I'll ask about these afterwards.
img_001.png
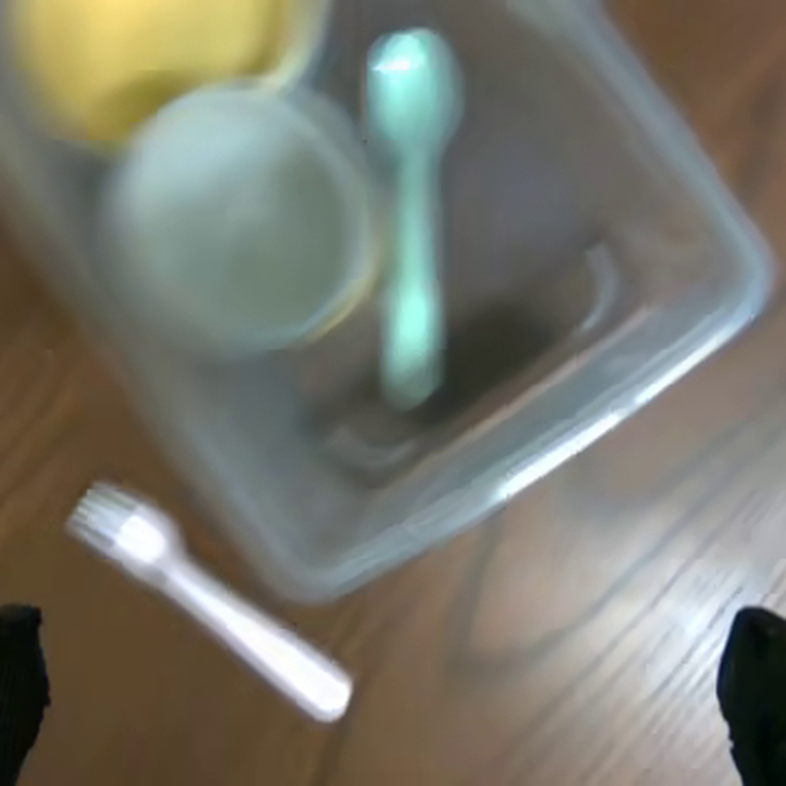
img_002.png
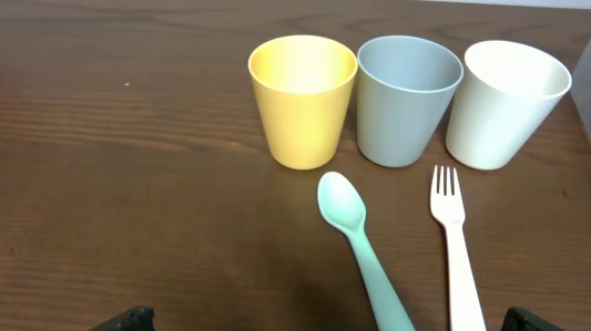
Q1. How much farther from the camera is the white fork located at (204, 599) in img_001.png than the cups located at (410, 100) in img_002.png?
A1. 10.4 cm

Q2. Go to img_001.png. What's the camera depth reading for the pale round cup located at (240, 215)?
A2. 20.7 cm

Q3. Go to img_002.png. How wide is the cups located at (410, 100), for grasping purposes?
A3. 6.6 cm

